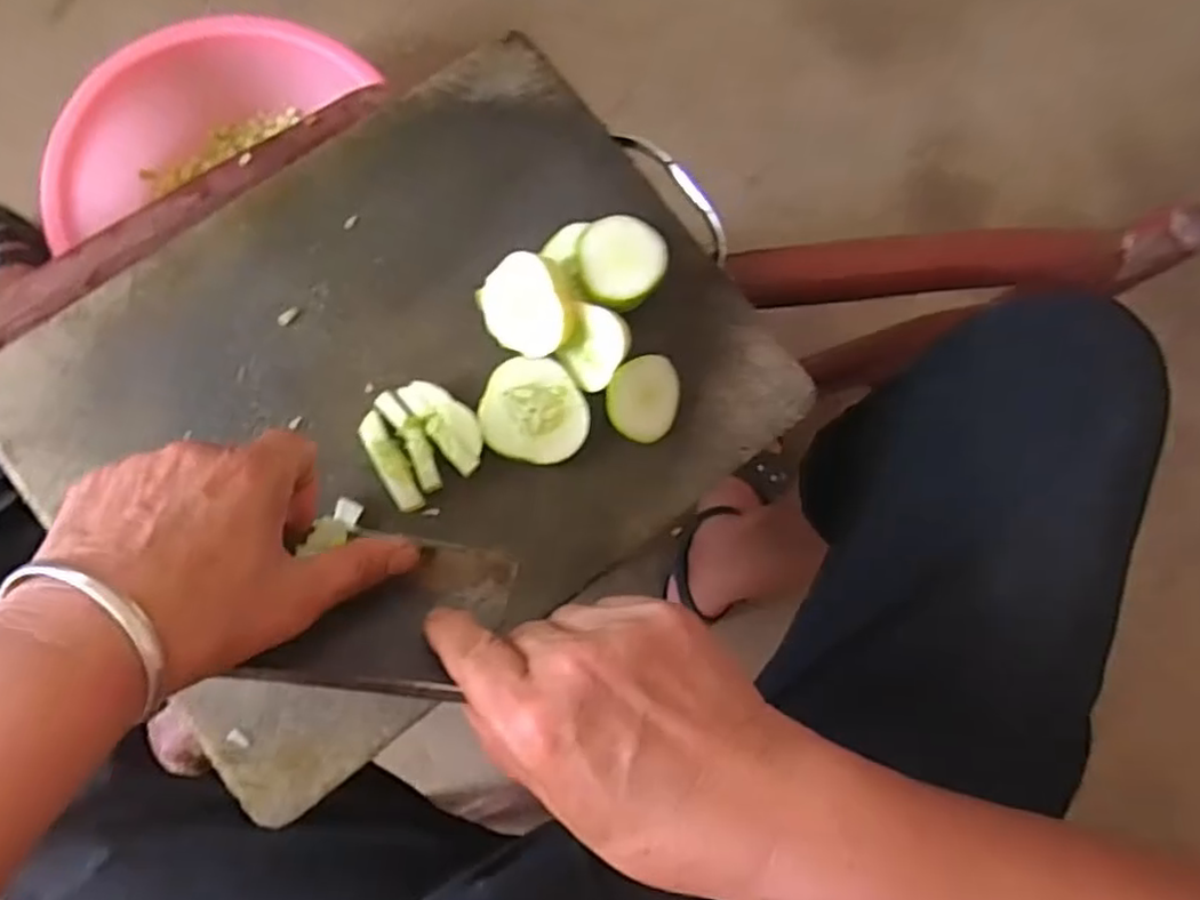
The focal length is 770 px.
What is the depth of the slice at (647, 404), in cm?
39.9
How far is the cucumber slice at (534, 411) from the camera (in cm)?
39.5
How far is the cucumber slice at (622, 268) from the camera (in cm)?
39.3
